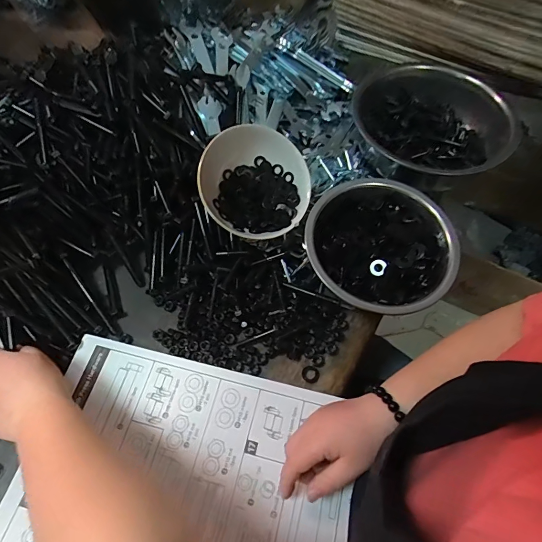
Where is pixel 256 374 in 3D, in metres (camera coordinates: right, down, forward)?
(-0.017, 0.119, 0.436)

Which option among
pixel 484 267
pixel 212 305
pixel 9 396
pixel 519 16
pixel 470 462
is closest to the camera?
pixel 470 462

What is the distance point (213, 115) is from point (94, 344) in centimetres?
33.7

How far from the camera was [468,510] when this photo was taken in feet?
0.773

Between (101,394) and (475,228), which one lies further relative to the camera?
(475,228)

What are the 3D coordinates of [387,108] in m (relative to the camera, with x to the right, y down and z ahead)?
(0.182, -0.254, 0.596)

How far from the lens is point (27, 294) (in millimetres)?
427

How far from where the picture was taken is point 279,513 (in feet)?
1.205

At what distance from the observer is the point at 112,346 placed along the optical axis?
439 millimetres

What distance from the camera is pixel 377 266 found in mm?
464

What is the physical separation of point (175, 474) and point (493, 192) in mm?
1209

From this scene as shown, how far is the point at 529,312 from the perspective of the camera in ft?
1.200

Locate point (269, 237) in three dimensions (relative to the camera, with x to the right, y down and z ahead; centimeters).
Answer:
(-0.2, -4.0, 44.7)

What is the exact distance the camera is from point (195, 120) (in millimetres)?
521

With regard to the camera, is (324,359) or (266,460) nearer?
(266,460)

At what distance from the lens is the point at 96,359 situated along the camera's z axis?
1.421 feet

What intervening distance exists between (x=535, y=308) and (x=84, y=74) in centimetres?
55.5

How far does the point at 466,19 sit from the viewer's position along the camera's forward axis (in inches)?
23.72

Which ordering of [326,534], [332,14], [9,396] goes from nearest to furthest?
[9,396]
[326,534]
[332,14]

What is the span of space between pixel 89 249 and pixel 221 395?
0.823 feet

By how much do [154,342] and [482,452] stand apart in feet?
1.136

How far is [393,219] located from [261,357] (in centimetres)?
24.3

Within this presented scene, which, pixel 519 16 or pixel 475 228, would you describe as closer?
pixel 519 16
